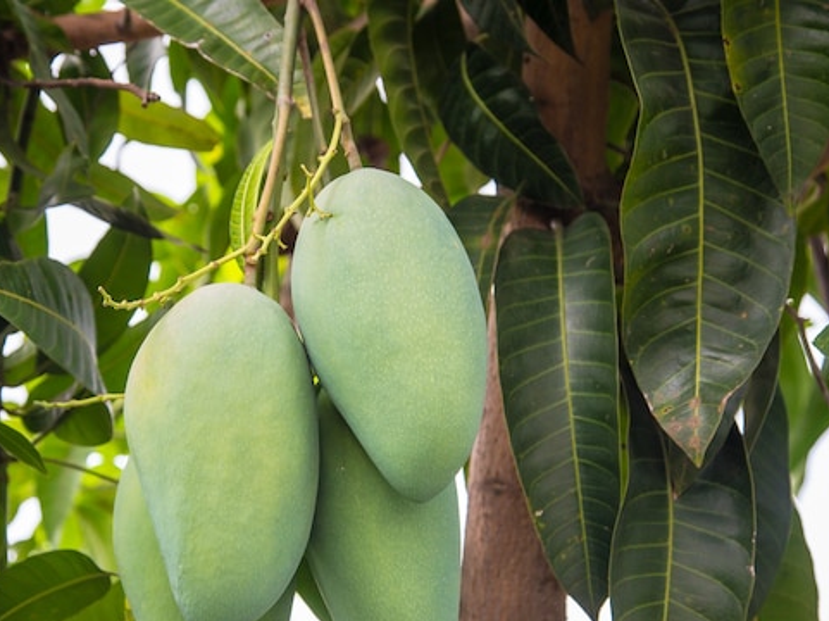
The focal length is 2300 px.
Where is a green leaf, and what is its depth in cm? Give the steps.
Position in the image: (562, 394)
Edge pixels: (552, 232), (593, 618)
Size in the image = sqrt((593 - 552)**2 + (618 - 232)**2) = 388 px
Physical size ~ 18.7 cm
Distance = focal length * physical size / size in the image = 2300 * 18.7 / 388 = 110.9 cm
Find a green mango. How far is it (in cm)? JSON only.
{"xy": [224, 452], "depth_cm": 83.7}
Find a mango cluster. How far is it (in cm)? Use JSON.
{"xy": [305, 459], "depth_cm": 85.3}
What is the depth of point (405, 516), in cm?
87.7
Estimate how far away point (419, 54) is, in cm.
130.6
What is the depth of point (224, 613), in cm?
84.1
